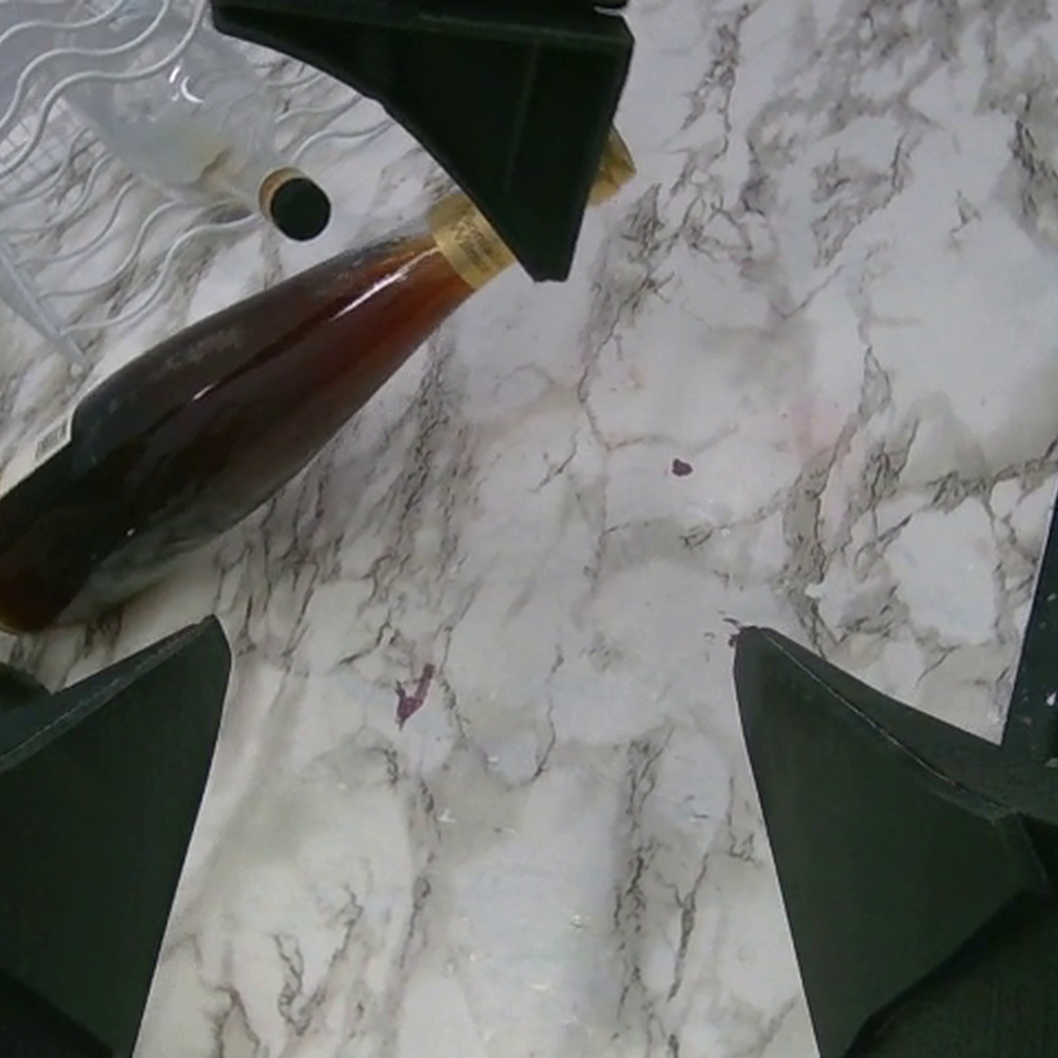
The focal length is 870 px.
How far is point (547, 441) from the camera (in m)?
0.392
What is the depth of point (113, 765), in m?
0.108
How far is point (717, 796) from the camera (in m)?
0.308
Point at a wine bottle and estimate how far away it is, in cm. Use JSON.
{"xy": [190, 126], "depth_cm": 47.0}
